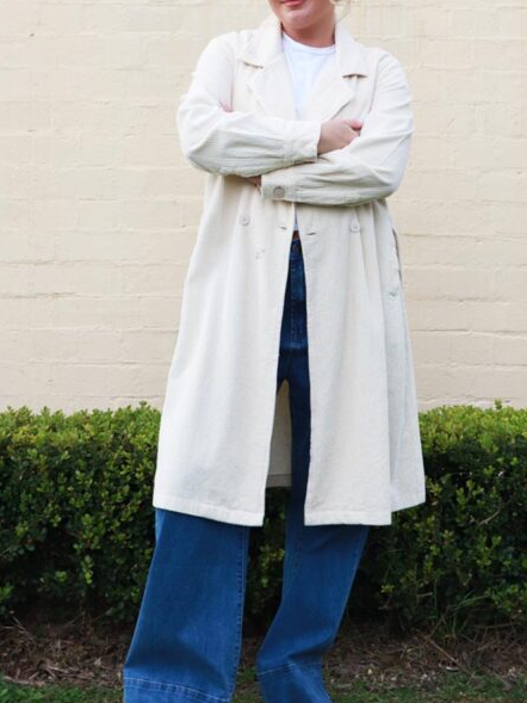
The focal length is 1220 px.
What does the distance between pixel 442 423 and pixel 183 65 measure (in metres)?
1.76

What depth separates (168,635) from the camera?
132 inches

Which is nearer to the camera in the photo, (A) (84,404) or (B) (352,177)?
(B) (352,177)

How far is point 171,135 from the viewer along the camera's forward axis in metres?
4.81

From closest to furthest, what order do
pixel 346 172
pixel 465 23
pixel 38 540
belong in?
pixel 346 172 → pixel 38 540 → pixel 465 23

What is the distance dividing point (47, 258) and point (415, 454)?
1.93m

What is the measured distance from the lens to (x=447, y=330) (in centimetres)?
487

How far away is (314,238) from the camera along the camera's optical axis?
3407mm

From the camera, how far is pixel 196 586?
3367mm

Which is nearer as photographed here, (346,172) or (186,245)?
(346,172)

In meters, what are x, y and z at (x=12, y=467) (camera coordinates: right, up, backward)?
(-0.83, -0.38, -4.04)

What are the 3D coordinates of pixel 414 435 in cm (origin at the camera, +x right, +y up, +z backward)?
(44, -25, -362)

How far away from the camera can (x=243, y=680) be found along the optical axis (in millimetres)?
4033

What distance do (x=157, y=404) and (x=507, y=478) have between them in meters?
1.48

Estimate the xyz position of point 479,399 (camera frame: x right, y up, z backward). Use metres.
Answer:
(0.86, -0.19, -4.88)

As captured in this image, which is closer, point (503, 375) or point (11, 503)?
point (11, 503)

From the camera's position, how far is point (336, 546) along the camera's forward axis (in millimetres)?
3534

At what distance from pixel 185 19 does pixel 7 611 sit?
2347mm

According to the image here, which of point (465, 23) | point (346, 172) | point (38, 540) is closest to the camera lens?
point (346, 172)

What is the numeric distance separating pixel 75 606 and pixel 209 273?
145cm

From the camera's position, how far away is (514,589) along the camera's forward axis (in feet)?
13.4

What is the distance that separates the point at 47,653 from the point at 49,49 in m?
2.31

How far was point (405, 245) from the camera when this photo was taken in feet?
15.9
